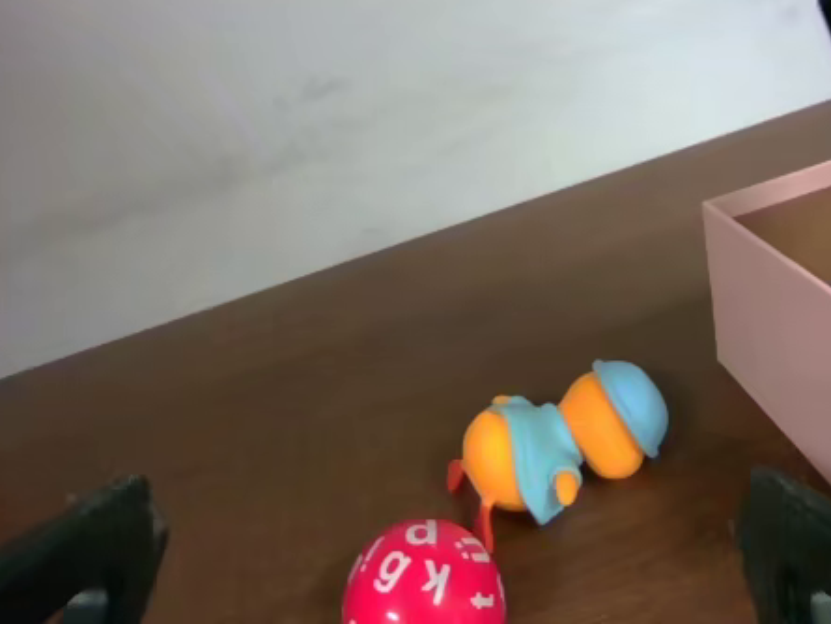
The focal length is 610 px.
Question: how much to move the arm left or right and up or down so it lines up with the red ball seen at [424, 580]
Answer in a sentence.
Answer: To face the red ball seen at [424, 580] head-on, the hand should translate 0.4 inches left and 4.4 inches down.

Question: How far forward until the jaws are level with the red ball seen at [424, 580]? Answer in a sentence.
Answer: Ignoring sideways offset, the red ball seen at [424, 580] is ahead of the fingertips along the approach axis by 2.9 inches.

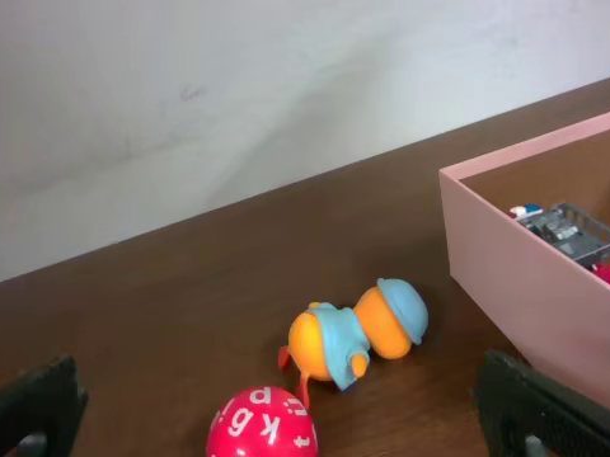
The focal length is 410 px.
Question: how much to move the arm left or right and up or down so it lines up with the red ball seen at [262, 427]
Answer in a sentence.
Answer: To face the red ball seen at [262, 427] head-on, the hand should translate 0.4 inches left and 4.5 inches down.

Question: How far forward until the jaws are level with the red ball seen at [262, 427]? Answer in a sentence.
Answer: Ignoring sideways offset, the red ball seen at [262, 427] is ahead of the fingertips along the approach axis by 3.0 inches.

